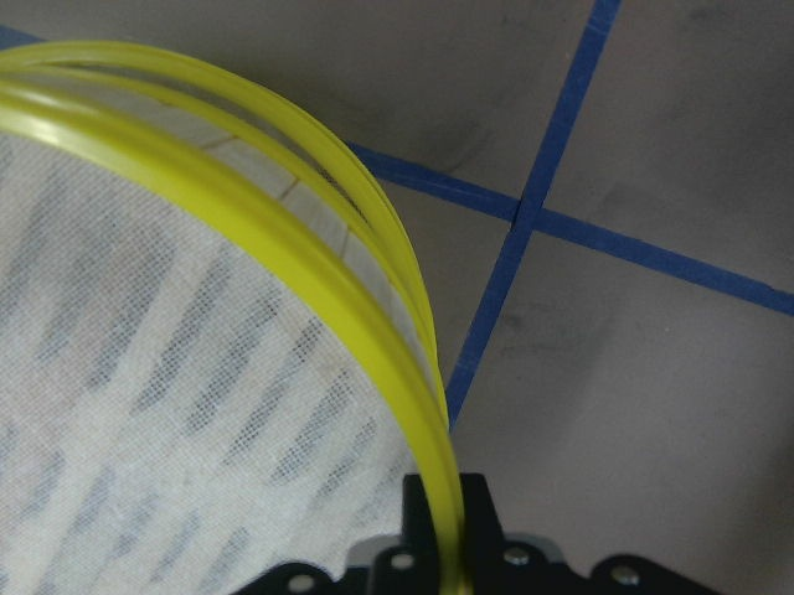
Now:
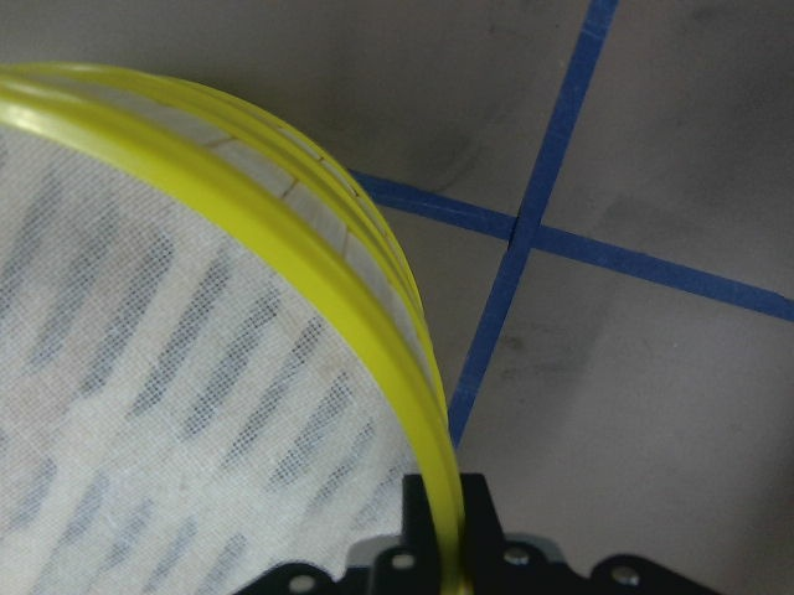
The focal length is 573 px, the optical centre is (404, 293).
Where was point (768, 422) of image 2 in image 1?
[754, 408]
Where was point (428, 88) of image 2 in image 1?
[441, 73]
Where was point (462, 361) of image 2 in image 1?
[463, 337]
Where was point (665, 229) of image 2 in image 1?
[660, 217]
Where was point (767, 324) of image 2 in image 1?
[754, 312]
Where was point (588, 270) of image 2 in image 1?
[586, 254]
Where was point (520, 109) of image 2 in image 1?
[526, 97]
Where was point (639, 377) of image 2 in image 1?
[631, 359]
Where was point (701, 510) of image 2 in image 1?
[688, 493]
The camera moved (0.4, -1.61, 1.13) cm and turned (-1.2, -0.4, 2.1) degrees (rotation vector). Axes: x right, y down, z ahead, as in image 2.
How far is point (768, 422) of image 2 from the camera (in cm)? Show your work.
Match in image 1: (754, 408)
Lens distortion: small
Corrected for the turn = (754, 408) rotated by (1.2, 0.4, -2.1) degrees = (762, 383)
Parallax in y = 383 - 422 = -39 px
Pixels from centre = 383 - 293 = 90 px
Depth = (focal length * move down - pixels from centre * move ahead) / parallax = (573 * (-1.61) - 90 * 1.13) / (-39) = (-922.53 - 101.7) / (-39) = -1024.23 / (-39) = 26.3 cm
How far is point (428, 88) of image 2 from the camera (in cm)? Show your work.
Match in image 1: (441, 73)
Lens distortion: small
Corrected for the turn = (441, 73) rotated by (1.2, 0.4, -2.1) degrees = (437, 58)
Parallax in y = 58 - 88 = -30 px
Pixels from centre = 58 - 293 = -235 px
Depth = (focal length * move down - pixels from centre * move ahead) / parallax = (573 * (-1.61) - (-235) * 1.13) / (-30) = (-922.53 - (-265.55)) / (-30) = -656.98 / (-30) = 21.9 cm
